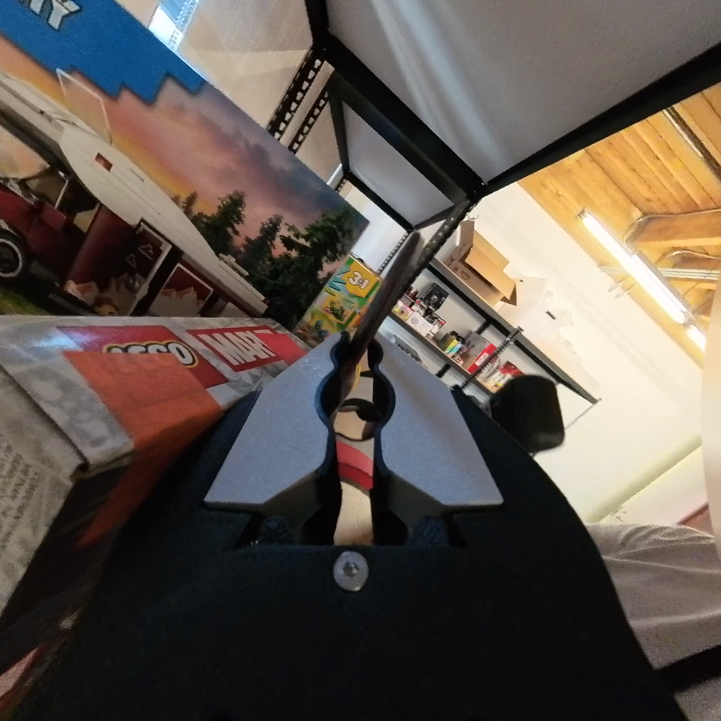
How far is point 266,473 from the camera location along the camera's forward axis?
0.071 meters

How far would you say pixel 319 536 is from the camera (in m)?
0.208

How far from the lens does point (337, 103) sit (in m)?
1.122

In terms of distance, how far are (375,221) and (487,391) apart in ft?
6.840

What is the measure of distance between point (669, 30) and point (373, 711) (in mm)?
603

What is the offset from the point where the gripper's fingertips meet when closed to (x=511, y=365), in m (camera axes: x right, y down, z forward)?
(1.624, 0.069, 3.104)

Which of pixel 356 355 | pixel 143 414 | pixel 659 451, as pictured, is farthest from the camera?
pixel 659 451

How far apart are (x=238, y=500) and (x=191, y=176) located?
0.194 metres

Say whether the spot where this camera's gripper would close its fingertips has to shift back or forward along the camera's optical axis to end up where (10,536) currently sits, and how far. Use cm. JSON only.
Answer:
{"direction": "back", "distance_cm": 9.5}

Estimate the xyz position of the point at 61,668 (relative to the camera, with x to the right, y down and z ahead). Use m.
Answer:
(-0.043, 0.045, 0.044)

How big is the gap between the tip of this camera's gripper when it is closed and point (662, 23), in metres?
0.516

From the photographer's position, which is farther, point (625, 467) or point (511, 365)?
point (625, 467)

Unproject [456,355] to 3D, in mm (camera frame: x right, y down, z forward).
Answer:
(984, -56, 3113)

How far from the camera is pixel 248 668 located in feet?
0.133

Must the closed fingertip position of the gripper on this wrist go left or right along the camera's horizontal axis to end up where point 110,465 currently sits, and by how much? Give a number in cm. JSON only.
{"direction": "left", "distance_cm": 4.8}

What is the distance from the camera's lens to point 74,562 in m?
0.070

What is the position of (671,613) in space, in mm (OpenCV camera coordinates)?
(294, 239, 286)

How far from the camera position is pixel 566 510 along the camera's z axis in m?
0.062

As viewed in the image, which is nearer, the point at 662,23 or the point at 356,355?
the point at 356,355

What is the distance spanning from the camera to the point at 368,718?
37 mm

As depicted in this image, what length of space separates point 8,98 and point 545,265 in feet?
12.898

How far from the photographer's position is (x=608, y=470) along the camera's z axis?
3931 millimetres

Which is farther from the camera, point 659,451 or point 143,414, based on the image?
point 659,451

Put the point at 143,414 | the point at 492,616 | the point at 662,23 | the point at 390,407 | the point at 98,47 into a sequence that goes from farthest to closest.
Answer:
1. the point at 662,23
2. the point at 98,47
3. the point at 390,407
4. the point at 143,414
5. the point at 492,616

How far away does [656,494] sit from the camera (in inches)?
152.19

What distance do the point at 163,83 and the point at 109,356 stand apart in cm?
17.7

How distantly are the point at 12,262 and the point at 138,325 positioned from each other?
19.0cm
